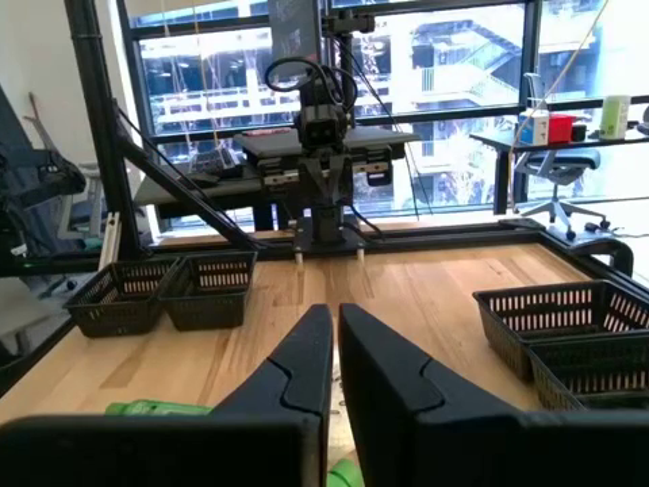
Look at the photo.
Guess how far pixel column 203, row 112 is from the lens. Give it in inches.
133 inches
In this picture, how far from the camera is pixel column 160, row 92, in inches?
132 inches
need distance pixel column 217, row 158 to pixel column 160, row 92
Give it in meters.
2.44 meters
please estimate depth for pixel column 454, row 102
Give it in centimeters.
358 centimeters
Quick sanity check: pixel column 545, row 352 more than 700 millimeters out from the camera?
nope
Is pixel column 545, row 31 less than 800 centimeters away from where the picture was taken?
yep
